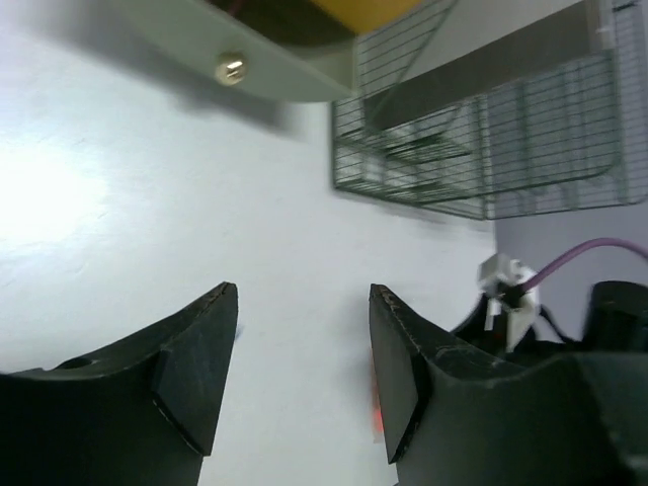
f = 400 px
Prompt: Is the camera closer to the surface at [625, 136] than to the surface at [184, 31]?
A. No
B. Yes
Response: A

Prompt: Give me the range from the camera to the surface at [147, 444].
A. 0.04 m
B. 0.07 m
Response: B

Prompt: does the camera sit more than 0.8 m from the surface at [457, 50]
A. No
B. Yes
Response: A

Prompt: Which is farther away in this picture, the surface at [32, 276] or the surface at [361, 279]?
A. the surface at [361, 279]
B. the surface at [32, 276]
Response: A

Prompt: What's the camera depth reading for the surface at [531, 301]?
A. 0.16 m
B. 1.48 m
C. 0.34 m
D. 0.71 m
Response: C

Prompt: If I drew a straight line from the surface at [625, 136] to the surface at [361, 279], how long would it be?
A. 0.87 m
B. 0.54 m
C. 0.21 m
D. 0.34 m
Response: B

